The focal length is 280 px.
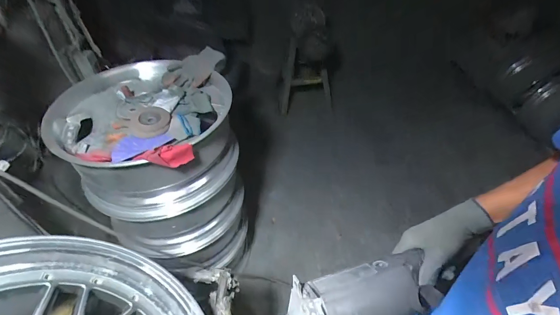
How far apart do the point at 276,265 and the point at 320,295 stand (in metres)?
0.965

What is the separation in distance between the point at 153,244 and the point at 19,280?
51.7 cm

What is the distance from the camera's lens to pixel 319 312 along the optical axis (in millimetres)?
416

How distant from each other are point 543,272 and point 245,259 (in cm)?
123.6

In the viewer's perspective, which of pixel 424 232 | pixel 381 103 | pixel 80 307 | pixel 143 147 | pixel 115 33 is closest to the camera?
pixel 80 307

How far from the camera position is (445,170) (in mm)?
1920

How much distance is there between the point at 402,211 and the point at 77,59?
1987 millimetres

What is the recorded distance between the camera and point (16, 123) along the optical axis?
0.763 metres

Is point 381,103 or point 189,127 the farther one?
point 381,103

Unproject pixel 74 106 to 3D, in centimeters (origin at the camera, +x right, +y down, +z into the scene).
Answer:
(-58.5, -14.6, 81.0)

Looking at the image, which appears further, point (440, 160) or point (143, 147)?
point (440, 160)

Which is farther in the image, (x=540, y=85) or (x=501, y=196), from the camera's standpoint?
(x=540, y=85)

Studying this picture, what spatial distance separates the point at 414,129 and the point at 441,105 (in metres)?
0.210

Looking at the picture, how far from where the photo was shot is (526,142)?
1.813m

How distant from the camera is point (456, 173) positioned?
6.343 feet

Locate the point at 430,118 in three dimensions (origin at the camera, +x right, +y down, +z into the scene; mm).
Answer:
(929, -243, 1760)

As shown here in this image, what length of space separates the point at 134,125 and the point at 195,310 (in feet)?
1.532

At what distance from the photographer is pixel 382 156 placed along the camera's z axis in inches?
70.47

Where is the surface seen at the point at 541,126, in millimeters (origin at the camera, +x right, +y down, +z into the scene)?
(1632, -192, 1776)

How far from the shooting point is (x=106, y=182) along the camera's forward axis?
2.368ft

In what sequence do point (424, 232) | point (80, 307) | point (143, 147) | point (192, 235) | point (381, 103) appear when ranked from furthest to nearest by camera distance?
point (381, 103)
point (192, 235)
point (143, 147)
point (424, 232)
point (80, 307)

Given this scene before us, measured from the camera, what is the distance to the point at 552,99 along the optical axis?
1.680 m

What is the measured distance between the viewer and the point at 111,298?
46.1 cm
